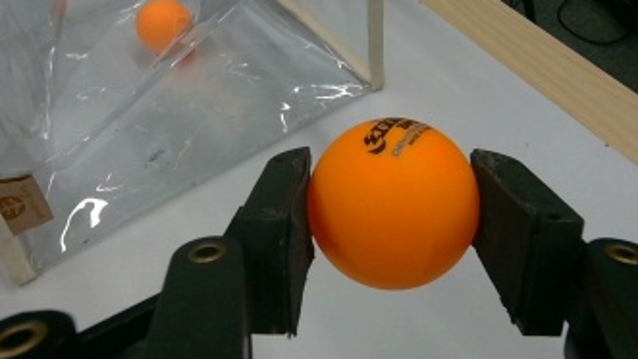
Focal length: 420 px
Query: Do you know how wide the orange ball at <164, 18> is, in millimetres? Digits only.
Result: 39
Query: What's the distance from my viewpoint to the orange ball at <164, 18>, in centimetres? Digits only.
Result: 29.5
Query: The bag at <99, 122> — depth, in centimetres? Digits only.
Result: 27.7
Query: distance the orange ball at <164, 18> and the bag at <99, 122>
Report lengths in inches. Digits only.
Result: 3.3
